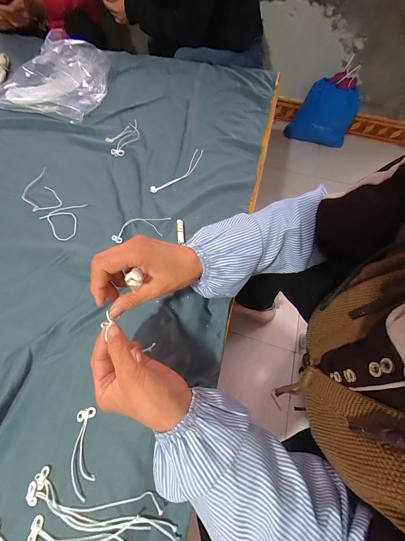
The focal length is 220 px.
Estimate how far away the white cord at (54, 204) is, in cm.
49.1
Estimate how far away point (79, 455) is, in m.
0.289
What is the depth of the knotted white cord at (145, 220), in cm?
45.3
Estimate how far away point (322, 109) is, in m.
1.231
